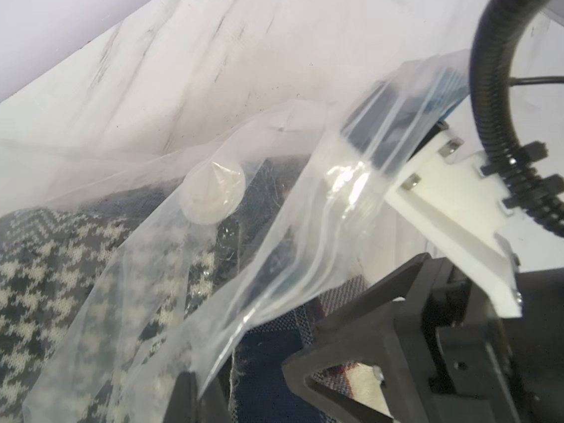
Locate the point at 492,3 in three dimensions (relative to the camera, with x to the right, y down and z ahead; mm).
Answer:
(51, -49, 97)

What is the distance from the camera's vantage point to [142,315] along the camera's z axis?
21.8 cm

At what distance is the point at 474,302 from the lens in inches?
5.64

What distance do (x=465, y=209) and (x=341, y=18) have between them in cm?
43.6

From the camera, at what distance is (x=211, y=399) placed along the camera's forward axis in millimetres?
80

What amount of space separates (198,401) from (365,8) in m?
0.545

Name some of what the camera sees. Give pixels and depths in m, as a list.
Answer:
- houndstooth scarf (41,293): 0.236 m

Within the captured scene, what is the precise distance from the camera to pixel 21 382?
21.4cm

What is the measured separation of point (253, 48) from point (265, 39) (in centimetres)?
2.1

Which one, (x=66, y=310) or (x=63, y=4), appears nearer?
(x=66, y=310)

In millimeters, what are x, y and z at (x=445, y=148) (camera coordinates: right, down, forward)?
(59, -23, 144)

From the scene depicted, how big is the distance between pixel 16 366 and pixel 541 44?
664 mm

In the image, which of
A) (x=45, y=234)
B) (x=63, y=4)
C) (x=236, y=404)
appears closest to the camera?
(x=236, y=404)

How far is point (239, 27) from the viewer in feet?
1.578

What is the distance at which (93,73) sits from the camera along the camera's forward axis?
43.5 centimetres

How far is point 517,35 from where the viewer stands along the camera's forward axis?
3.92 inches

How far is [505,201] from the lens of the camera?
14.1cm

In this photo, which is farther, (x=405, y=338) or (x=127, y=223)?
(x=127, y=223)
